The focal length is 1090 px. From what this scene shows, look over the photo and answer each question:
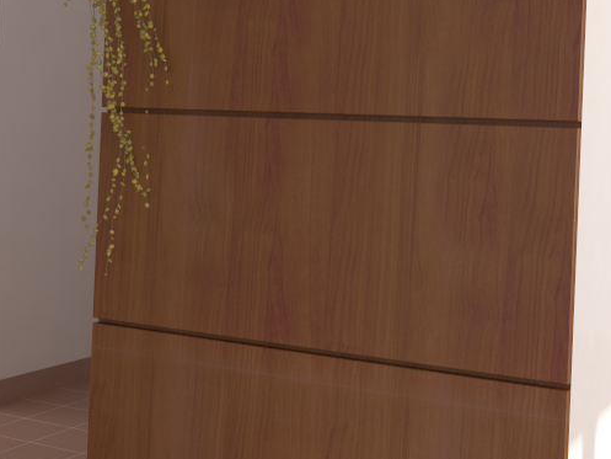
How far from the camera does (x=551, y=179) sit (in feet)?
5.51

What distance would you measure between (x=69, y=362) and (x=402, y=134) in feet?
11.5

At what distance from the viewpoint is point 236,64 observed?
1915mm

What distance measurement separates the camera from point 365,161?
1815 millimetres

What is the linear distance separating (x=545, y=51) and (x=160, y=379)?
0.91 m

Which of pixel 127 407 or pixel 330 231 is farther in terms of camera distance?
pixel 127 407

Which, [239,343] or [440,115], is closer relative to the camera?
[440,115]

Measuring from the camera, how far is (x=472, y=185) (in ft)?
5.69

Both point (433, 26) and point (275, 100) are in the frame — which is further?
point (275, 100)

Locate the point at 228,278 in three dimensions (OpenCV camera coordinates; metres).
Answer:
(-0.14, 0.09, 1.95)

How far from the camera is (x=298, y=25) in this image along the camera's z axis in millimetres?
1857

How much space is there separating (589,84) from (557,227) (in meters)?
0.23

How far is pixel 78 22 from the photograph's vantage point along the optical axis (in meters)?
4.83

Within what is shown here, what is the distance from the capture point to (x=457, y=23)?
5.67 feet

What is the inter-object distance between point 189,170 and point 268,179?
163mm

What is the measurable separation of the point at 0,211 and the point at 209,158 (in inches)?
109

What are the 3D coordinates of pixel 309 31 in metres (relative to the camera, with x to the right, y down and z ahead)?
(0.01, -0.34, 1.85)

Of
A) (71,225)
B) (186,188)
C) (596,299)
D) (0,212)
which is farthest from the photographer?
(71,225)

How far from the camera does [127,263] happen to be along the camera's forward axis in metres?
2.04

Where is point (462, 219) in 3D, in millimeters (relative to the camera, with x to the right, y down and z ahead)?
(251, -16, 1746)

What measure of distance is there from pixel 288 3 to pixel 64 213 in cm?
320

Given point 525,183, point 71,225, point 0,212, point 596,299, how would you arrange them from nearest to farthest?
point 525,183, point 596,299, point 0,212, point 71,225

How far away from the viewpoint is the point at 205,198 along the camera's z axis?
196 centimetres
